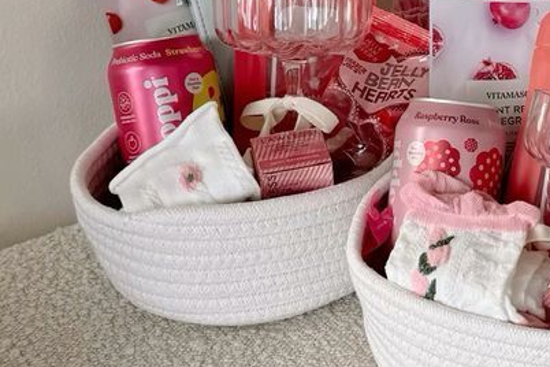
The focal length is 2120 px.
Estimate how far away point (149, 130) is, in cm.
154.7
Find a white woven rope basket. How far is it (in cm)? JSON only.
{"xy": [516, 358], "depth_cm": 140.3}
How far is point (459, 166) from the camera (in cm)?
150.9
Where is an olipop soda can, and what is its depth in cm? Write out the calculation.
Location: (158, 89)
Edge pixels: (118, 144), (199, 40)
Apparent size = √((199 − 118)² + (144 − 40)²) = 132 px
True size ≈ 9.6 cm
Distance from the camera = focal length × true size ÷ apparent size = 2120 × 9.6 ÷ 132 = 154.2 cm
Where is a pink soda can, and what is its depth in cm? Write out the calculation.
Location: (448, 148)
Edge pixels: (391, 163), (504, 132)
Apparent size = √((504 − 391)² + (163 − 132)²) = 117 px
True size ≈ 8.3 cm
Distance from the camera = focal length × true size ÷ apparent size = 2120 × 8.3 ÷ 117 = 150.4 cm
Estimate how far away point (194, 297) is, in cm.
154.9
